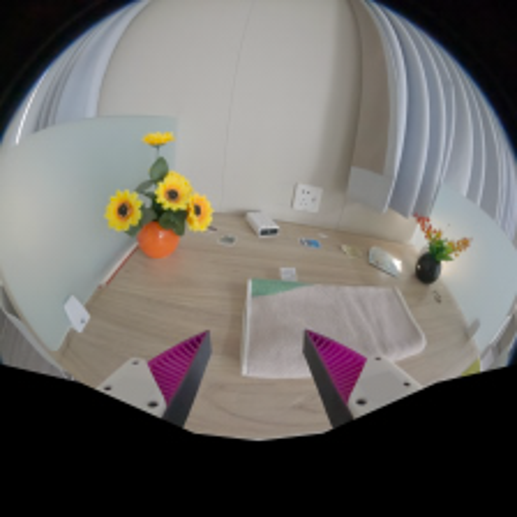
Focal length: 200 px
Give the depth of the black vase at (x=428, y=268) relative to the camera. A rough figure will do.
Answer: The depth is 463 mm.
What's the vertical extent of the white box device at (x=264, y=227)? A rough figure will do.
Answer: I'd say 30 mm.
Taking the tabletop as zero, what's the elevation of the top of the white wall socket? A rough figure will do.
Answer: Its top is 137 mm up.
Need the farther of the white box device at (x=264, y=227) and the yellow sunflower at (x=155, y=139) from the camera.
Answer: The white box device sits farther back.
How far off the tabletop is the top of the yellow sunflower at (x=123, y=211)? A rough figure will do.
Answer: It reaches 183 mm.
